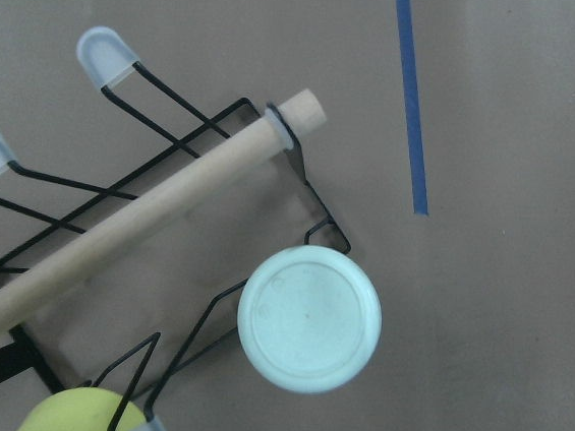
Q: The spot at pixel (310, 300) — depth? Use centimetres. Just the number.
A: 18.6
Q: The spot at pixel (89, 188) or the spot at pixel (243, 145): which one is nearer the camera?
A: spot at pixel (243, 145)
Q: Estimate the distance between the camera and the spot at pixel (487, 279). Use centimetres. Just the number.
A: 33.4
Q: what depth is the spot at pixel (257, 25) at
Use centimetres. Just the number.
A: 34.5
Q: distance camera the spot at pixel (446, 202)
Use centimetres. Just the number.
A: 33.7
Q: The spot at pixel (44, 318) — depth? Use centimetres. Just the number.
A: 34.3
